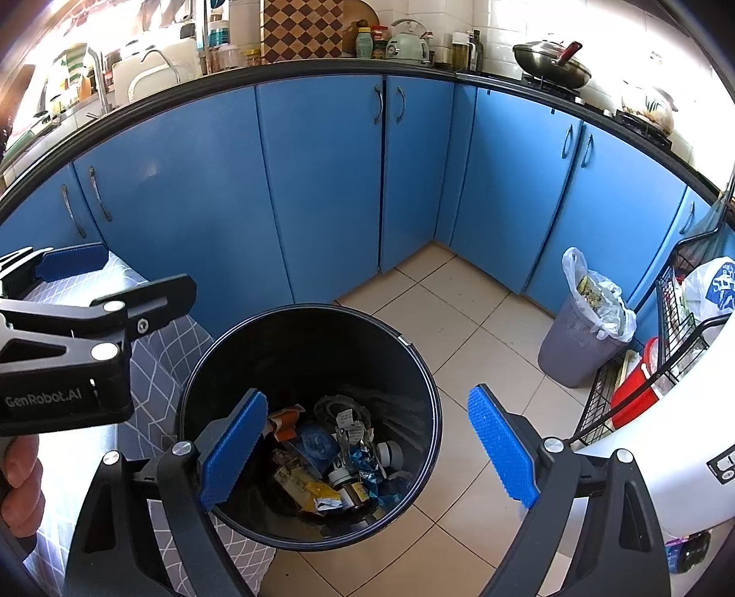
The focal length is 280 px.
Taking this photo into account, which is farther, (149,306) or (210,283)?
(210,283)

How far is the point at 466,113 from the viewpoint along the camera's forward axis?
770 millimetres

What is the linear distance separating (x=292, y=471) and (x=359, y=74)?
0.833m

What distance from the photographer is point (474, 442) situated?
0.685 meters

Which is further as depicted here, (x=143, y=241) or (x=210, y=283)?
(x=210, y=283)

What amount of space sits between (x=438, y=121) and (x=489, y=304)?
2.332 feet

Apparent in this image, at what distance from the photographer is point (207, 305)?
0.616 meters

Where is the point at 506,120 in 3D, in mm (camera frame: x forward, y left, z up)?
(682, -449, 623)

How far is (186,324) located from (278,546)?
264 millimetres

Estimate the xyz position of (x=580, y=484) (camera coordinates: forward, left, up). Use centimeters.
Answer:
(5.2, -6.1, -4.9)

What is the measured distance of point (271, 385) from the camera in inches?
13.26

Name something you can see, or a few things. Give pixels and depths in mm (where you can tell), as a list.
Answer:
- grey checked cloth (155, 348)
- grey lined bin (581, 340): 643 mm
- black round bin (312, 312): 277 mm

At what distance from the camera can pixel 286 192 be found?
0.605 meters

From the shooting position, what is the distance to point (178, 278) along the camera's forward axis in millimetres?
105

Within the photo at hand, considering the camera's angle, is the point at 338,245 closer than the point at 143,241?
No

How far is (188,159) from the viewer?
1.293 feet

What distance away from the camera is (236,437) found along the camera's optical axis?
3.12 inches

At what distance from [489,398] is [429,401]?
0.131 metres
